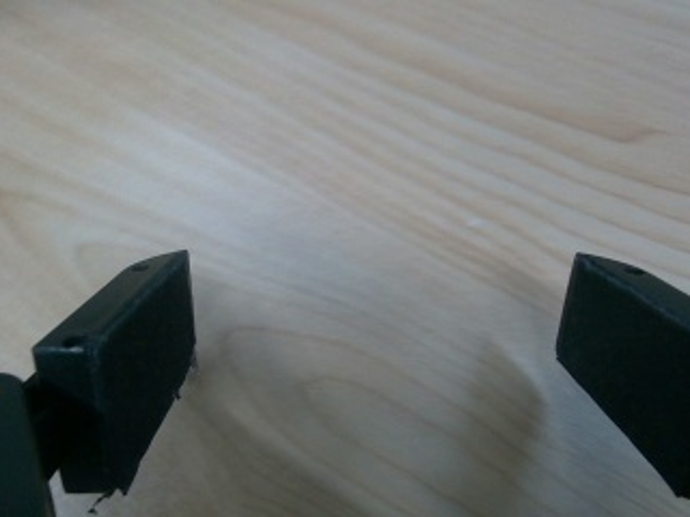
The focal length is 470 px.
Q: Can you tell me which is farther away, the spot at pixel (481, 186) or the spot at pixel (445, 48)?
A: The spot at pixel (445, 48).
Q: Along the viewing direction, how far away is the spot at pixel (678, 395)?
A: 6.9 cm.
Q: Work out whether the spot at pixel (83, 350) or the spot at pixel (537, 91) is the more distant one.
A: The spot at pixel (537, 91).
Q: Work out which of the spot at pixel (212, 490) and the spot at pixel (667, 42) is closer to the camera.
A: The spot at pixel (212, 490).
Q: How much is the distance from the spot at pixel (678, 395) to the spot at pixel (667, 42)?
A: 16.8 cm.
